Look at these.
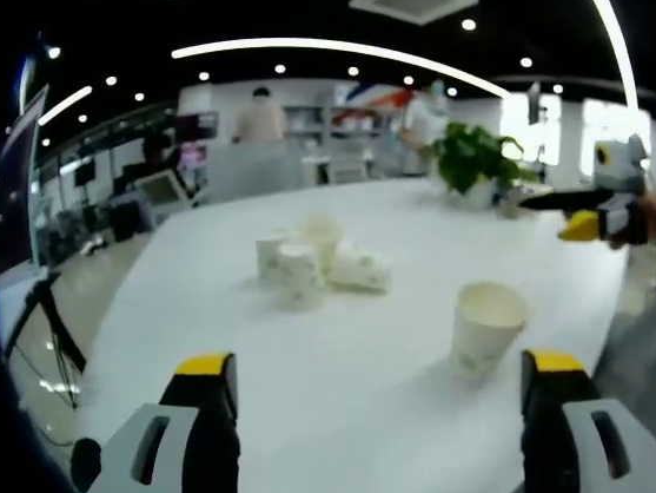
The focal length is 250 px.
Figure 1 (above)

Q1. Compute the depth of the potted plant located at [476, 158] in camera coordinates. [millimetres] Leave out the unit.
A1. 643

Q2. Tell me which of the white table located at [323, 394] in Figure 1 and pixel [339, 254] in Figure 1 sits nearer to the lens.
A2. white table located at [323, 394] in Figure 1

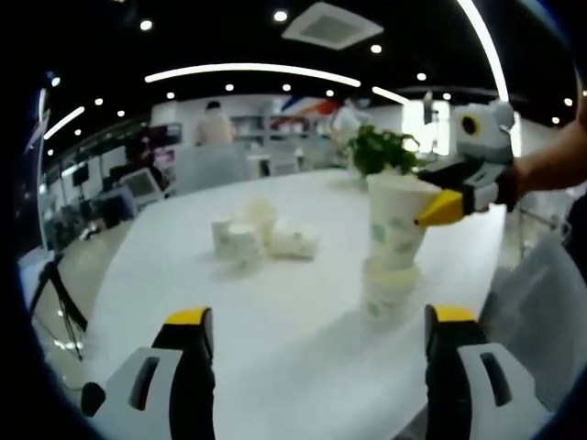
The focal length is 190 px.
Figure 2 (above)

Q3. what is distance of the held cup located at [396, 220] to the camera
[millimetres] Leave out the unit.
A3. 157

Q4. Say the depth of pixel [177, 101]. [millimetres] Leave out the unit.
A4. 3239

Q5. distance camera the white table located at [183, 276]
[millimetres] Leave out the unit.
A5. 315

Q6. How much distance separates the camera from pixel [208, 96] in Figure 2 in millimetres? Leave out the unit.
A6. 3672

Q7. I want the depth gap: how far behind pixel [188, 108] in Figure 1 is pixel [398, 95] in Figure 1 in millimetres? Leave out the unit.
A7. 1353

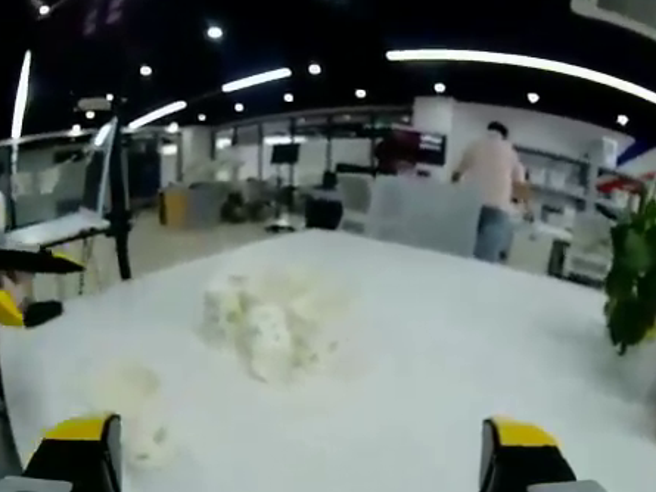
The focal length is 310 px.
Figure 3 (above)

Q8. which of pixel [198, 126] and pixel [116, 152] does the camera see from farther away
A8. pixel [198, 126]

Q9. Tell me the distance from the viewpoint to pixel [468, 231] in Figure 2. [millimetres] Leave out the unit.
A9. 472

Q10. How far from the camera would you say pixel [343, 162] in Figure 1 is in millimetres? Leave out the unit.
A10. 2970

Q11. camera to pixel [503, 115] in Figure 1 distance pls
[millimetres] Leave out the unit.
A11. 4199

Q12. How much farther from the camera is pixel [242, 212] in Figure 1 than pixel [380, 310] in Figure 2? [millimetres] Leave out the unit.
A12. 672

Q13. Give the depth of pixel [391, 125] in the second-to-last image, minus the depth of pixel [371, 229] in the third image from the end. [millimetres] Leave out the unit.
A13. 4713

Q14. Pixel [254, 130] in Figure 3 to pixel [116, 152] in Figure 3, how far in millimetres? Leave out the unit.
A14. 5466

